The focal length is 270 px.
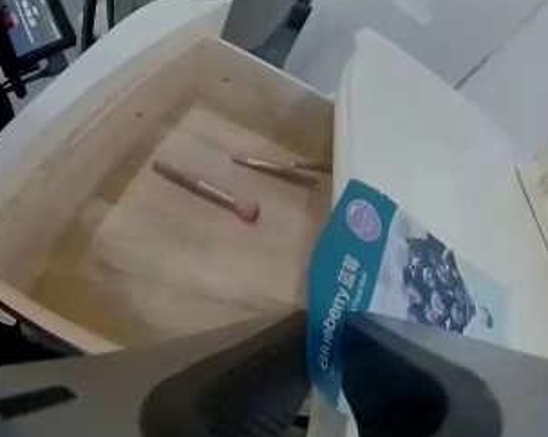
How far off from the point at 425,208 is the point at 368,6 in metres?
0.832

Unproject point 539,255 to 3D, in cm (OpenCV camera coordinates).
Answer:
(29.6, 5.6, 22.5)

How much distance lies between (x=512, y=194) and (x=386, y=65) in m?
0.239

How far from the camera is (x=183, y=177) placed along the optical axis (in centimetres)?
28.3

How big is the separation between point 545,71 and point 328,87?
736 mm

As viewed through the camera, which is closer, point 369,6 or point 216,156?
point 216,156

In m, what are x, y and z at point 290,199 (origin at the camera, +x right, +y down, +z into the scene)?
(0.018, -0.022, 0.319)

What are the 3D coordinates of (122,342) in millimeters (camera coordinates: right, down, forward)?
(-120, 98, 204)

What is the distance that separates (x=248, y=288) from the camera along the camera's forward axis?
0.845 ft

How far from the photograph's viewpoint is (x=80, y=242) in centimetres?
22.2

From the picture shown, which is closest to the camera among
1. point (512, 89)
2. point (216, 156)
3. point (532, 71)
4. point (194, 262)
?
point (194, 262)

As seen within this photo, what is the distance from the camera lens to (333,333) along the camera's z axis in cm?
10.5

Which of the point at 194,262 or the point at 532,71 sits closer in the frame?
the point at 194,262

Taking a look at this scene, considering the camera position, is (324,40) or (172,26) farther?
(324,40)

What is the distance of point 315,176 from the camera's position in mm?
349

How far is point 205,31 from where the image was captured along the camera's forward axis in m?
0.279

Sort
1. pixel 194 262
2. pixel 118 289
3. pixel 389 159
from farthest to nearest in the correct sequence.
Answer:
pixel 194 262
pixel 118 289
pixel 389 159

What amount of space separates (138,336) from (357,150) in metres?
0.220

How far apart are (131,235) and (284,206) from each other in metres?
0.159

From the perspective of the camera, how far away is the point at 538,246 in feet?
0.763

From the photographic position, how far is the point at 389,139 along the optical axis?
205mm

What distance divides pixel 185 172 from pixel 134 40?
136 millimetres

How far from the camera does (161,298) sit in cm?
22.8
